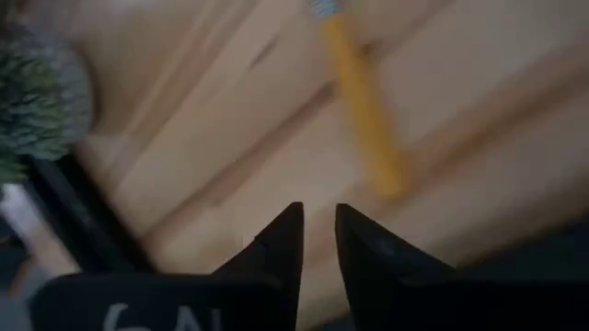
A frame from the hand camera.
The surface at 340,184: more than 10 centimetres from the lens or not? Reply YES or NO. YES.
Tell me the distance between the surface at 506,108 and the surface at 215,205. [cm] 19.2
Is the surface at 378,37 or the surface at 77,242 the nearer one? surface at 378,37
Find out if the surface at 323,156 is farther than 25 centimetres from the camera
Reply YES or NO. NO.
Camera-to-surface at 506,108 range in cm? 13.2
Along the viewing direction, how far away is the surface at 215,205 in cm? 23.0
